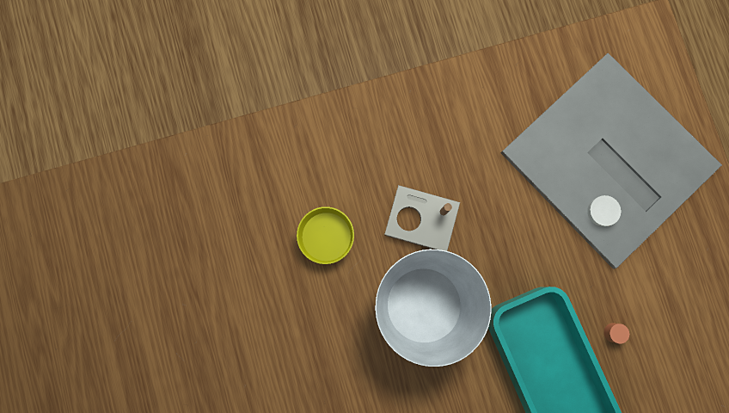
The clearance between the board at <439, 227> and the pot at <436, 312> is 22 mm.
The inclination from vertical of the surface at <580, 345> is 2 degrees.
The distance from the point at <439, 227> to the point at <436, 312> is 105 mm.
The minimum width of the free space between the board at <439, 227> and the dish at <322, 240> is 38 mm.
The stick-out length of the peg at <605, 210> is 11 mm.
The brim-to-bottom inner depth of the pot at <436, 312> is 108 mm.
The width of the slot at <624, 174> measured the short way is 28 mm.
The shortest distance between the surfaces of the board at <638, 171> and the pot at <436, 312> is 153 mm.
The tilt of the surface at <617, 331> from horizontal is 0 degrees.
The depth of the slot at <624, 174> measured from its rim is 6 mm.
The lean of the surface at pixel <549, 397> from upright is 90 degrees.
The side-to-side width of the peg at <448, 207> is 9 mm.
